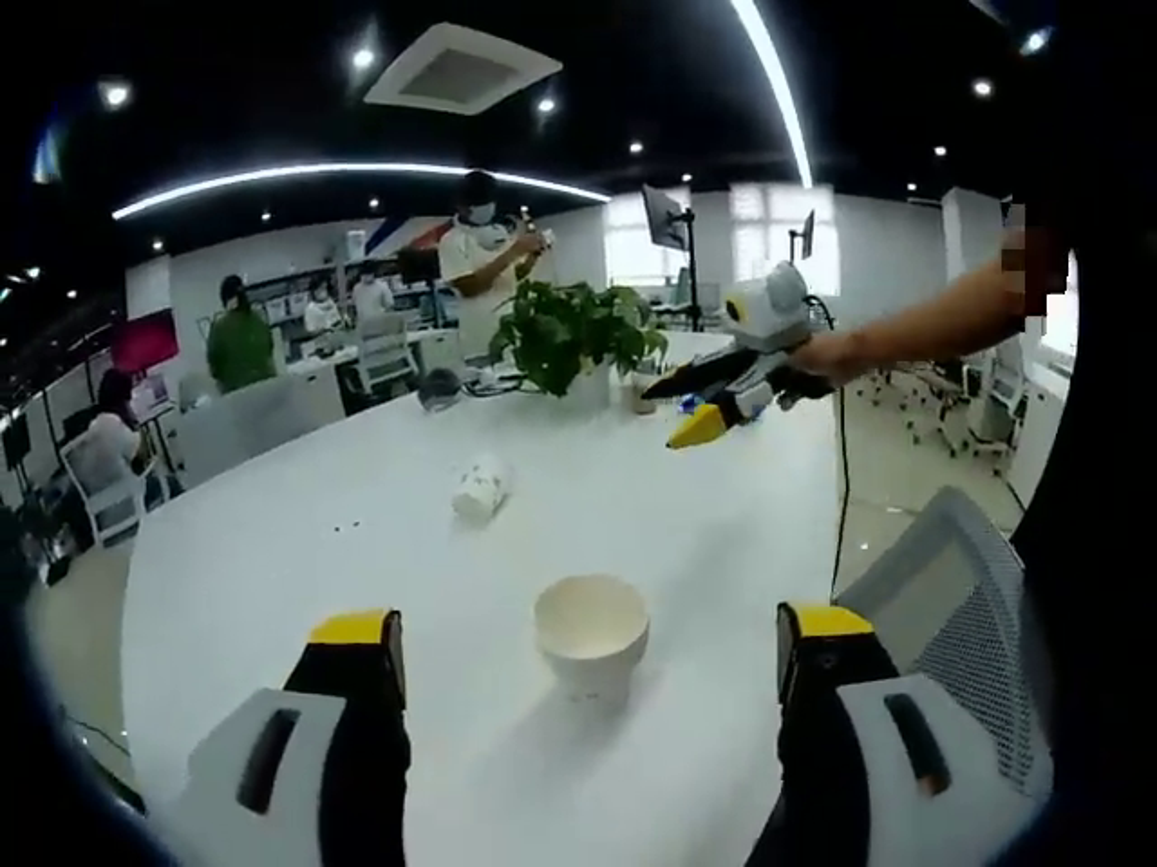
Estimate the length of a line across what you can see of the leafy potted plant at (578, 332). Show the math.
Real size ≈ 27.0 cm
Edge pixels: (573, 402), (583, 285)
Apparent size = √((583 − 573)² + (402 − 285)²) = 117 px
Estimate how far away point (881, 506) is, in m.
1.624
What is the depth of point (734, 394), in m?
0.297
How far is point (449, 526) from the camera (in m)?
0.486
